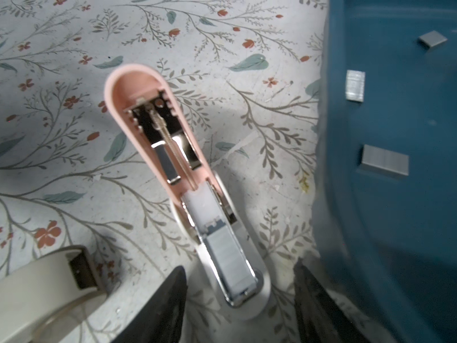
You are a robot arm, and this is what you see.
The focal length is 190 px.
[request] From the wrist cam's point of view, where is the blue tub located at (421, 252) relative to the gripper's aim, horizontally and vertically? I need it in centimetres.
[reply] right: 9.1 centimetres, up: 0.9 centimetres
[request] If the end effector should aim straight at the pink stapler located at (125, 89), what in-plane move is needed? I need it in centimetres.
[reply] left: 3.9 centimetres, up: 8.0 centimetres
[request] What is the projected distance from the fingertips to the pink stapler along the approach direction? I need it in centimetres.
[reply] around 1.0 centimetres
